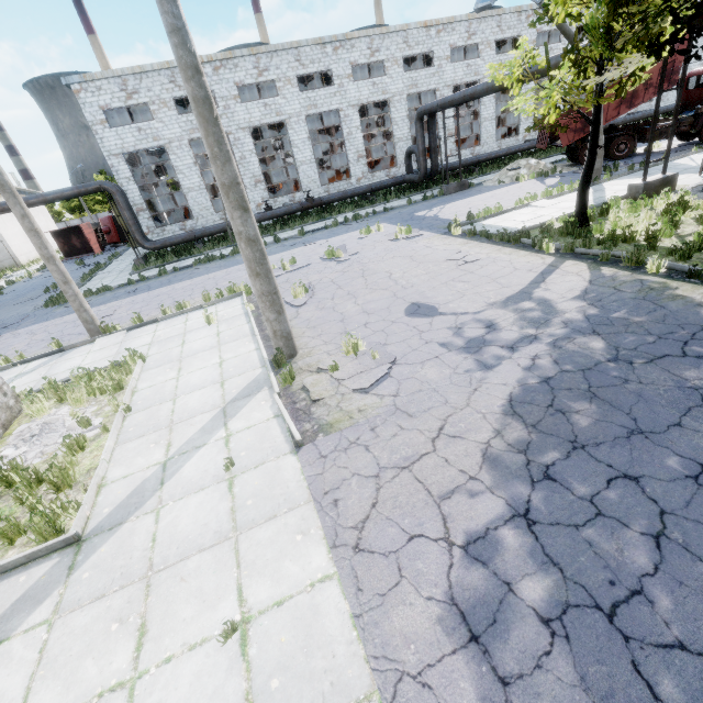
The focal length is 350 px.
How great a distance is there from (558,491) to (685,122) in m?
27.0

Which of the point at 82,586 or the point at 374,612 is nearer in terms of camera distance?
the point at 374,612

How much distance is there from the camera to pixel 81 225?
35.2m

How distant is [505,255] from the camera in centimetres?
1083

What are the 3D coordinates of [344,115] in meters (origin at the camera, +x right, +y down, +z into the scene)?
(-0.58, -19.05, 28.42)

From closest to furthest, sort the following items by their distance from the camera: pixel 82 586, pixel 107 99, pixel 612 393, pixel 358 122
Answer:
pixel 82 586 → pixel 612 393 → pixel 107 99 → pixel 358 122

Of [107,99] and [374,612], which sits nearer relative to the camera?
[374,612]

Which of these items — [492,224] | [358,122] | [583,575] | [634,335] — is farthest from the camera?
[358,122]

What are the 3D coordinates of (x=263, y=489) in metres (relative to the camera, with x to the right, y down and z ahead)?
(-1.20, 1.88, 4.78)

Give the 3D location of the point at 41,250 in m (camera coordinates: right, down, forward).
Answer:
(-9.46, -3.06, 10.71)

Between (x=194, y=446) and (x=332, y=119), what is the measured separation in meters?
48.4

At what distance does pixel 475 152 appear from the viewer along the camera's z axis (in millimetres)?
33531

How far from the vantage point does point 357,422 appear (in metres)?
5.57

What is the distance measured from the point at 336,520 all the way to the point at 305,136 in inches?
1213

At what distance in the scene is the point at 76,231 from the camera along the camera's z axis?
3788 cm

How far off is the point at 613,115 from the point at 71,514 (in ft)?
94.1

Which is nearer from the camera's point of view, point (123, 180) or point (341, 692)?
point (341, 692)

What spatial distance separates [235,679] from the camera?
3021 mm

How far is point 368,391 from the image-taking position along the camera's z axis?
6.21 metres

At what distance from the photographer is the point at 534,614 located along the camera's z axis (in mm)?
2980

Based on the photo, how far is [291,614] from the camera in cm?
337

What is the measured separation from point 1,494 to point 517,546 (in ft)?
25.7

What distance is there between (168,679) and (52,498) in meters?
3.94
